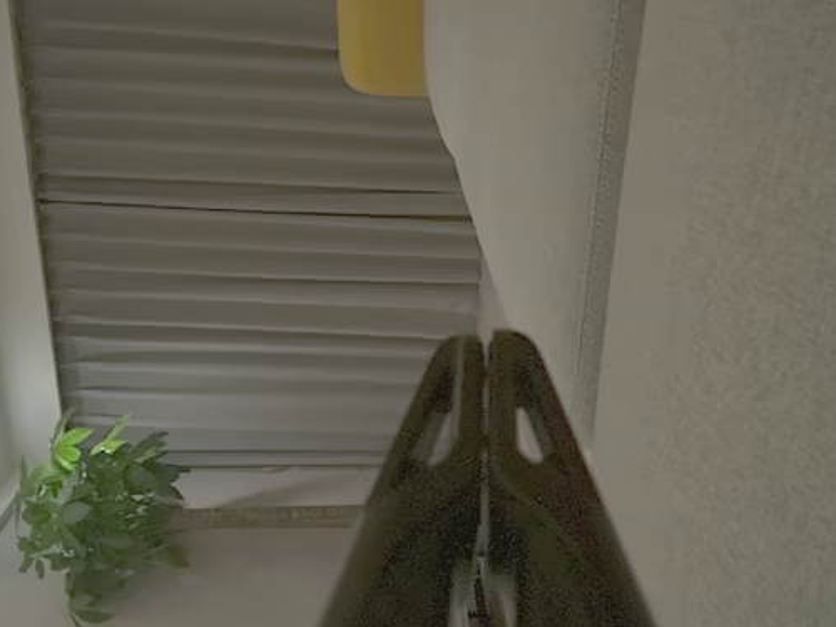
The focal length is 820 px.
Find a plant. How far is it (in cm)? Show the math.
Pixel: (94, 497)
Edges: (101, 438), (101, 621)
Apparent size = 621 - 438 = 183 px
Physical size ≈ 72.1 cm
Distance = focal length × physical size / apparent size = 820 × 72.1 / 183 = 323.1 cm
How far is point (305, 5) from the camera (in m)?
3.453
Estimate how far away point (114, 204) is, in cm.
368.0
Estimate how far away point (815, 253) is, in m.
0.205
